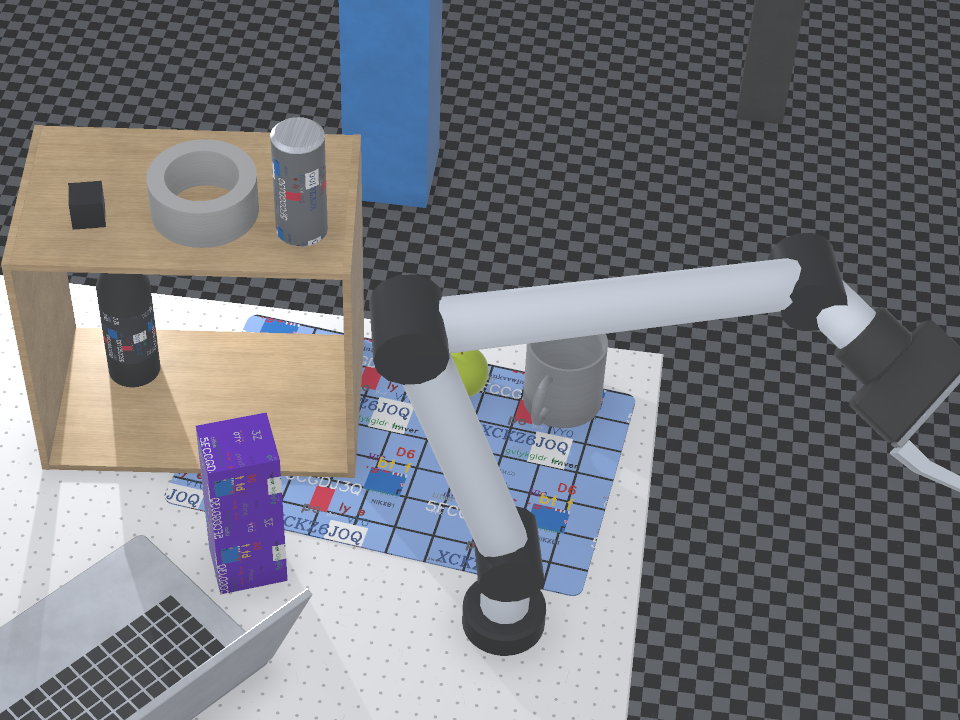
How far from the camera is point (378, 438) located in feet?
7.61

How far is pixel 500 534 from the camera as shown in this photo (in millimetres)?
1998

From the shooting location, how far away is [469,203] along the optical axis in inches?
146.83

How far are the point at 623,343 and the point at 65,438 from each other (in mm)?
1410

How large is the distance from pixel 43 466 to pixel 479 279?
56.66 inches

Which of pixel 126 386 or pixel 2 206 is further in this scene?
pixel 2 206

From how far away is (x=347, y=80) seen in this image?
3.52 meters

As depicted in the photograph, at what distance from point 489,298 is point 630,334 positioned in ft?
5.60

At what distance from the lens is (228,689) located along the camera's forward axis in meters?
2.07

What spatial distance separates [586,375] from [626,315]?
391 millimetres

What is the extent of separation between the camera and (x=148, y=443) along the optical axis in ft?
7.52

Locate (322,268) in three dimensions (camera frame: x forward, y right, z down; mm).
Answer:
(2045, -159, -92)

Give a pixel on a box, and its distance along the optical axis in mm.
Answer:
(243, 502), 2064 mm

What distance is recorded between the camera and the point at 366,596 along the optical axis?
7.123ft

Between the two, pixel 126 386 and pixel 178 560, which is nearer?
pixel 178 560

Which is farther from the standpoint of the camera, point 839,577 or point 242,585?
point 839,577

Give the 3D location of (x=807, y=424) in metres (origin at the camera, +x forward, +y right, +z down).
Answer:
(3.390, 0.547, 0.108)

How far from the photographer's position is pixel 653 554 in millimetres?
3196
